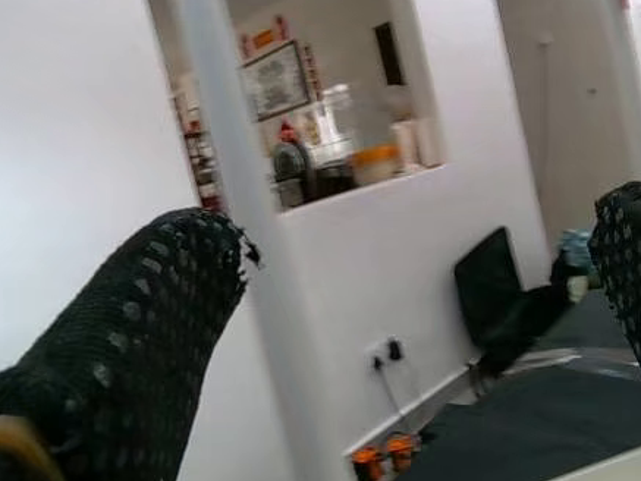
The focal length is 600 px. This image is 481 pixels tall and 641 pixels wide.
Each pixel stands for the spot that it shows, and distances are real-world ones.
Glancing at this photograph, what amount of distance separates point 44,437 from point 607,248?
0.256ft

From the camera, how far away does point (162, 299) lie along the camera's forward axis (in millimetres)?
76

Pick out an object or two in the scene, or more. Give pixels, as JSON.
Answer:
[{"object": "leg", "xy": [261, 295]}]

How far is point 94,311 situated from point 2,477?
1.8cm

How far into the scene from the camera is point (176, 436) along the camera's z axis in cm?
7.5

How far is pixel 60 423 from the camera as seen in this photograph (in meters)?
0.06

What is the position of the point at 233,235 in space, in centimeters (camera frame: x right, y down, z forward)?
(-1.4, -0.1, 9.7)

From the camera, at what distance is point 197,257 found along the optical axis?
0.09m

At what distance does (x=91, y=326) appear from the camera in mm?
69

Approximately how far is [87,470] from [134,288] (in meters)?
0.02

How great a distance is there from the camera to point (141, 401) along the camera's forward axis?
0.225ft

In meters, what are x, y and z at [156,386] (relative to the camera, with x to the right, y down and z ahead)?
(-0.019, 0.017, 0.071)

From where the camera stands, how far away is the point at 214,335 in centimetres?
8.9

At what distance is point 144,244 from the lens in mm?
81
